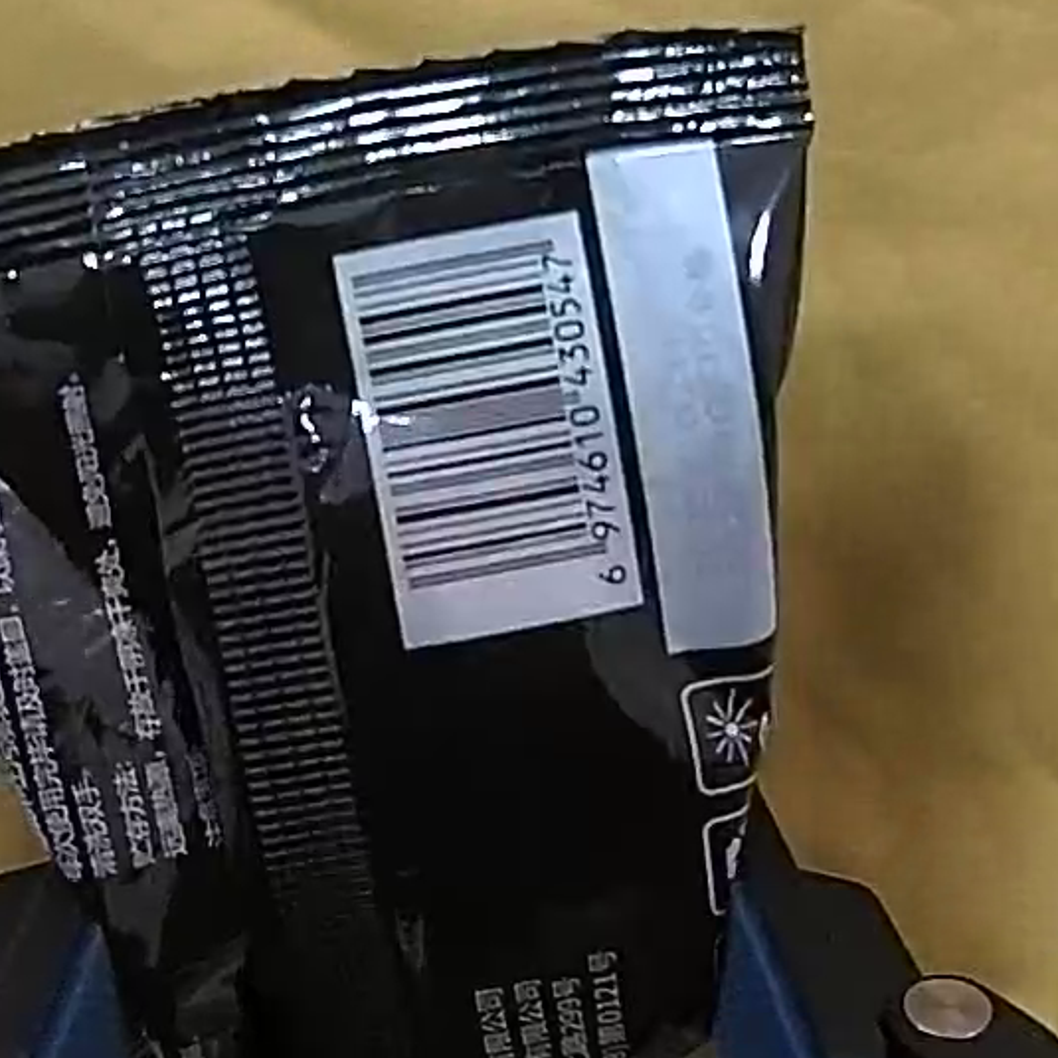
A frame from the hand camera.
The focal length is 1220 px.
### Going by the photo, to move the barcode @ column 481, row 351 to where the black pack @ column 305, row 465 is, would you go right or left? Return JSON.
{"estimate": "left"}

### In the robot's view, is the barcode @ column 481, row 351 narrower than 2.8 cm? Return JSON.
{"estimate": true}

